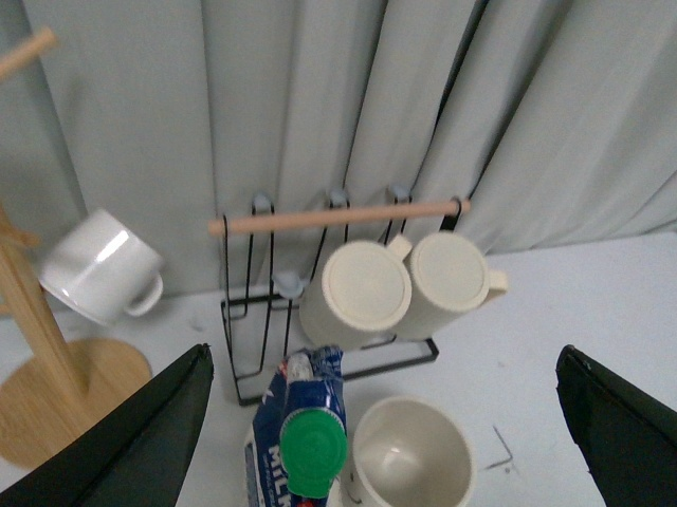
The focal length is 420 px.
- On a slide of this picture viewed from its printed side, which way from the cap at (313, 440) is the cup at (99, 269), left or right?
(a) right (b) left
- (b)
- Were the cup at (99, 269) exchanged with an item placed at the very middle of the picture, in which direction, right or left, would the item be carried?
(a) right (b) left
- (b)
- To get the cap at (313, 440) sharp after focusing on the cup at (99, 269), would the focus have to move closer in?
(a) yes (b) no
- (a)
